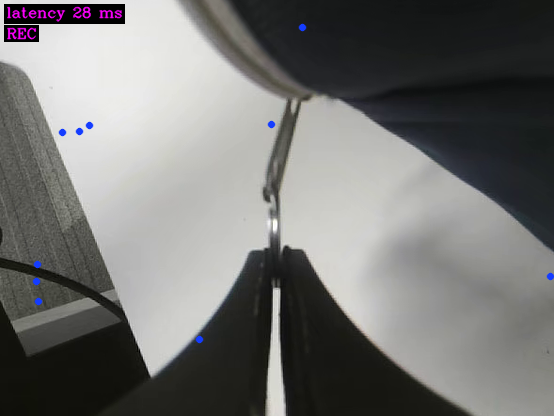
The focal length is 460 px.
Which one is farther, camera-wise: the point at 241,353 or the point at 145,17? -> The point at 145,17.
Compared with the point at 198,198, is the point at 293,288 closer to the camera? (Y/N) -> Y.
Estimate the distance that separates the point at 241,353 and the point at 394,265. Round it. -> 12 cm.
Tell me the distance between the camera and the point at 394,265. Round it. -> 18 cm.
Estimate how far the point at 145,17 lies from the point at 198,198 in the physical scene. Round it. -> 12 cm.
